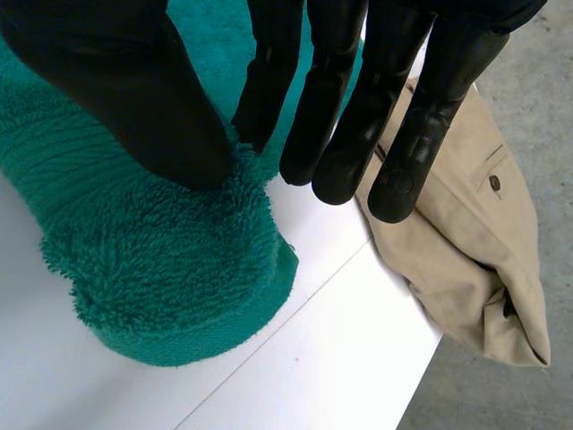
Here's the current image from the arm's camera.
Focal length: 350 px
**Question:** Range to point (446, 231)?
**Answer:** 27.0 cm

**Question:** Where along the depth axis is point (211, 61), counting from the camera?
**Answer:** 21.3 cm

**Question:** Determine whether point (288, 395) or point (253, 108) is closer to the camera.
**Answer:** Point (253, 108)

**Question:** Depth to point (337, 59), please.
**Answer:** 12.7 cm

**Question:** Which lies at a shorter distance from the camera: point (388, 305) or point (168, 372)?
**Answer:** Point (168, 372)

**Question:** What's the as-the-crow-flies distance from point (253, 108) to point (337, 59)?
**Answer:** 3.7 cm

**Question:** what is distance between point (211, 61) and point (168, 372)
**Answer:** 17.4 cm

